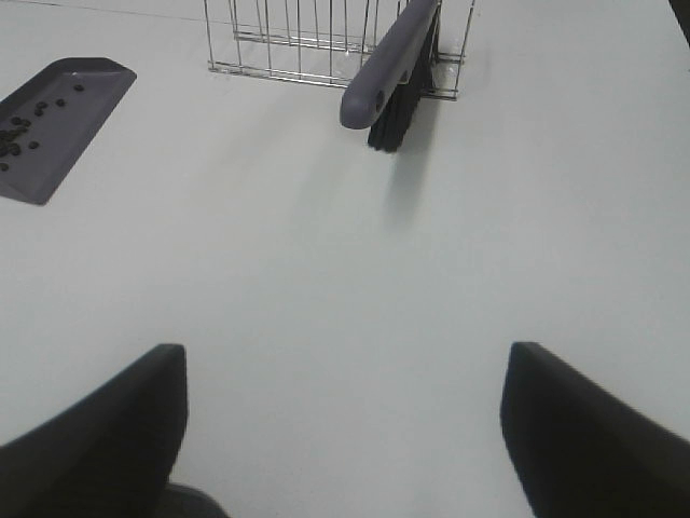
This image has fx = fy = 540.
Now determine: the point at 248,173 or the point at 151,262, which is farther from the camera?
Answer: Given the point at 248,173 and the point at 151,262, the farther one from the lens is the point at 248,173.
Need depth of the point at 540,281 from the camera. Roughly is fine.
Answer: The estimated depth of the point at 540,281 from the camera is 442 mm.
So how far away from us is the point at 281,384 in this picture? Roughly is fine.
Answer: The depth of the point at 281,384 is 378 mm.
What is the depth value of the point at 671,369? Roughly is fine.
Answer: Along the camera's viewing axis, the point at 671,369 is 392 mm out.
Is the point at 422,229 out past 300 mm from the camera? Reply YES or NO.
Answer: YES.
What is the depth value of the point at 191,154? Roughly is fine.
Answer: In this image, the depth of the point at 191,154 is roughly 540 mm.
